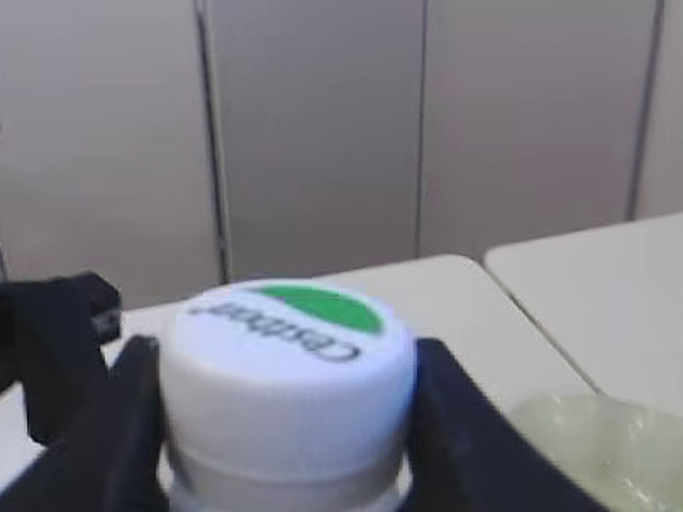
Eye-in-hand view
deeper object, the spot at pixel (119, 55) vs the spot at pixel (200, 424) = The spot at pixel (119, 55)
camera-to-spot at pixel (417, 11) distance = 1.53 meters
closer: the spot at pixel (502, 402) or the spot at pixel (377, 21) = The spot at pixel (502, 402)
